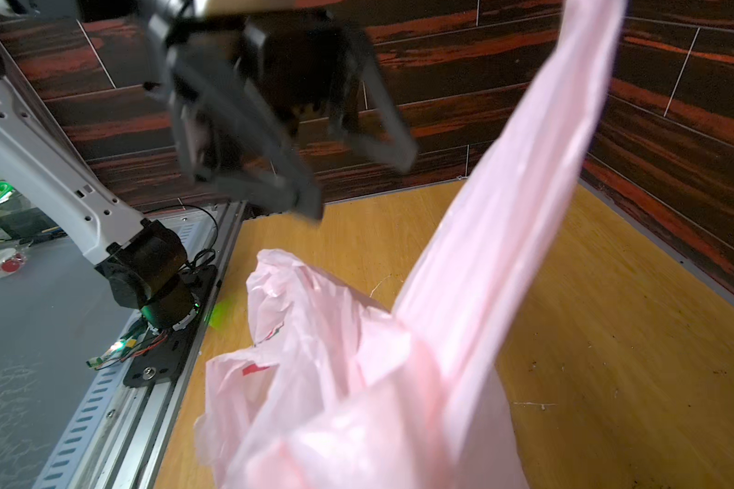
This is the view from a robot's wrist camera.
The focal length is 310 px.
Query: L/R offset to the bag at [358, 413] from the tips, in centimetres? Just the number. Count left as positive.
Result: +0.3
